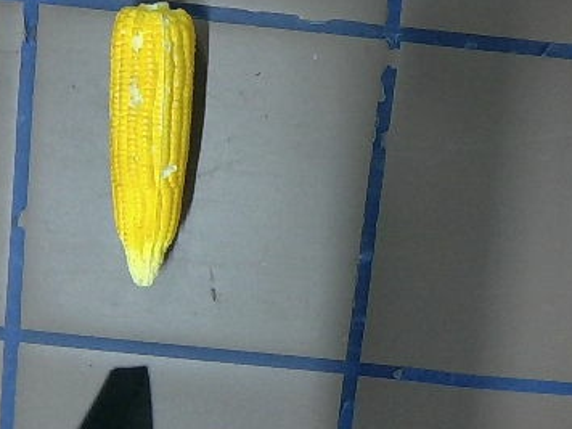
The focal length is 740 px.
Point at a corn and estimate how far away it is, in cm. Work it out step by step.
Position in the image: (155, 34)
Opposite edges: (151, 5), (151, 283)
Size in pixels = 283 - 5 = 278 px
True size ≈ 18.7 cm
Distance = focal length * true size / size in pixels = 740 * 18.7 / 278 = 49.8 cm
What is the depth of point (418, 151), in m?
0.505
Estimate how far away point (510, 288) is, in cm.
51.9
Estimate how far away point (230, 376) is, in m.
0.529
